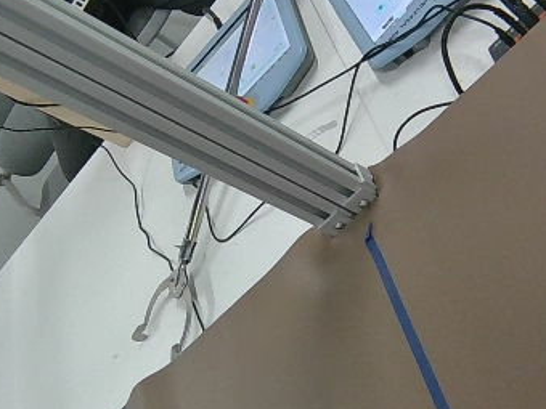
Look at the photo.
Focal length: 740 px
Range to the point at (119, 344)?
1. 114.6 centimeters 2. 164.1 centimeters 3. 80.1 centimeters 4. 56.0 centimeters
1.

how far apart the point at (13, 400) and the point at (326, 13)
1. 54.7 centimeters 2. 33.4 centimeters 3. 20.4 centimeters 4. 89.7 centimeters
4.

Please tell me the depth of the point at (410, 159) as seen from the camera.
1. 47.1 centimeters 2. 33.4 centimeters 3. 66.5 centimeters
3.

Which is nearer to the camera, would you say: the point at (13, 400) or the point at (299, 377)?
1. the point at (299, 377) 2. the point at (13, 400)
1.

What's the distance between the point at (299, 377) and the point at (410, 159)?
1. 9.3 centimeters 2. 34.2 centimeters 3. 14.3 centimeters 4. 22.1 centimeters
4.

